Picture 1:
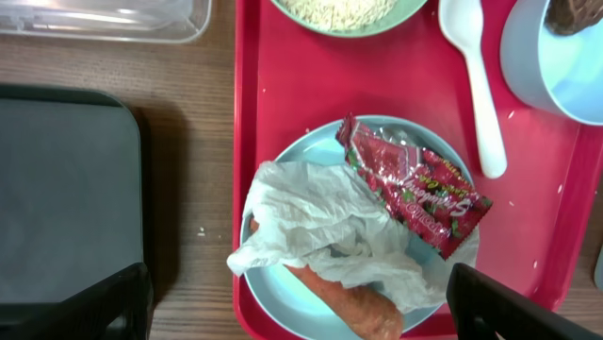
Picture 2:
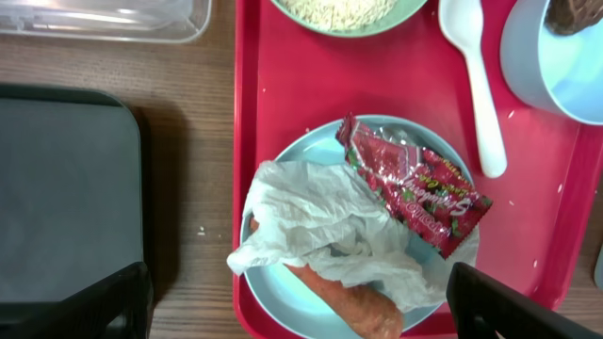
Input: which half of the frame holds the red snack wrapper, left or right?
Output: right
